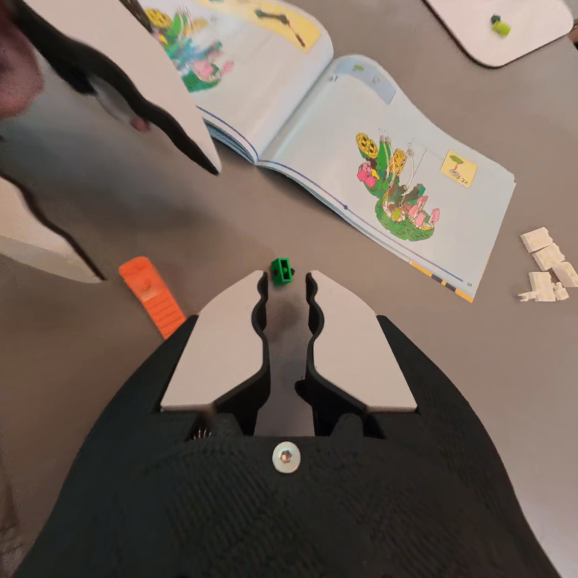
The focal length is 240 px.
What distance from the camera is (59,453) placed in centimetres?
12.8

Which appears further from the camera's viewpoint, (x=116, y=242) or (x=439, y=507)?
(x=116, y=242)

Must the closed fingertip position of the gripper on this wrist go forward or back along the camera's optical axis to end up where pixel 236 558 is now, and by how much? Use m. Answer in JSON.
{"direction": "back", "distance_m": 0.106}

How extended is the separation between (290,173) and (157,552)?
0.593 feet

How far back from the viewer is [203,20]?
0.625 ft

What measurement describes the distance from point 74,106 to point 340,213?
0.650 ft

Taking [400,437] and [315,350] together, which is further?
[315,350]

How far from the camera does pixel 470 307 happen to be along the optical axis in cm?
18.5

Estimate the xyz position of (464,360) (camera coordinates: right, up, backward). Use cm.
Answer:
(12.7, -5.2, -17.6)

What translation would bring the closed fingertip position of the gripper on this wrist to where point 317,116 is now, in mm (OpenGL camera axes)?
(22, 123, -40)

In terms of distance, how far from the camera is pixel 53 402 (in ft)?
0.43

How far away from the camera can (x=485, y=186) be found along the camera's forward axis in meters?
0.21

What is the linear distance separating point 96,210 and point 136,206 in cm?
2.4

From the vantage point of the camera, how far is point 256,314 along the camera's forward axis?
9.7cm

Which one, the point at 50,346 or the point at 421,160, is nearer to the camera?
the point at 50,346

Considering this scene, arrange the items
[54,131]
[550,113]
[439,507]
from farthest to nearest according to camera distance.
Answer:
1. [550,113]
2. [54,131]
3. [439,507]

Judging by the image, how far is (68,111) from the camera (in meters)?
0.17

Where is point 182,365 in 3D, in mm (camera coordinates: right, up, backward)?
(-32, -23, -74)

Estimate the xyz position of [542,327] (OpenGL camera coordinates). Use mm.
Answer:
(200, -30, -192)

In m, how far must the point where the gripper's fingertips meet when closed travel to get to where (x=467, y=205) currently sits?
0.17

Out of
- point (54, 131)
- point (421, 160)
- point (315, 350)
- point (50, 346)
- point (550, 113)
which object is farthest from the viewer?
point (550, 113)

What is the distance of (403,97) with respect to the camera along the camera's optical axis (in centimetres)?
20.3

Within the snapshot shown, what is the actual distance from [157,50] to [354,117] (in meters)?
0.14

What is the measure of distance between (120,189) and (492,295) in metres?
0.28

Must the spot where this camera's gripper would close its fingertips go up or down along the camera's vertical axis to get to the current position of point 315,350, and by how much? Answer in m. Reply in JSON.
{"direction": "down", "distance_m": 0.028}

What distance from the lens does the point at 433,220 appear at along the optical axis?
7.67 inches

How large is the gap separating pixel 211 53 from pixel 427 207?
0.20m
